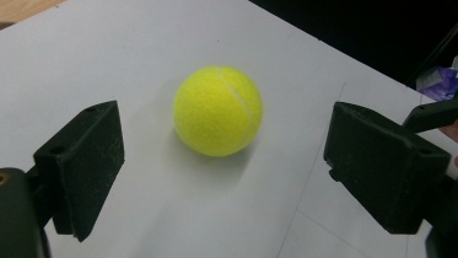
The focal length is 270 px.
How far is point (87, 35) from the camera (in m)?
0.27
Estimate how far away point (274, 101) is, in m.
0.27
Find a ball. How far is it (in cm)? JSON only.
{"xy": [217, 112], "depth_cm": 17.0}
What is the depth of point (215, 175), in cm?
21.0
